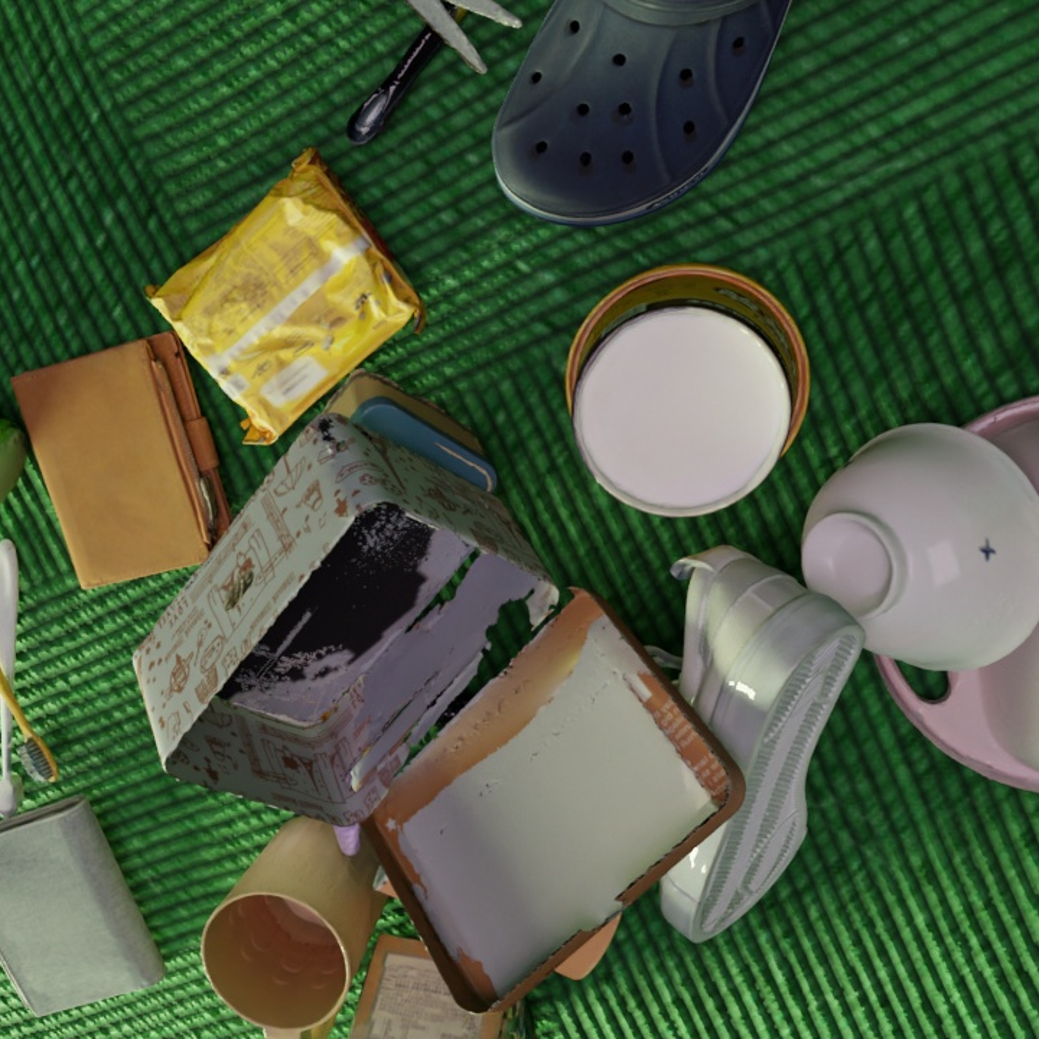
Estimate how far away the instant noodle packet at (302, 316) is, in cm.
69.9
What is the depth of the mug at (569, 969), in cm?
73.1
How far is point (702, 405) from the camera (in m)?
0.564
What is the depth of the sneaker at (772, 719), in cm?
65.8
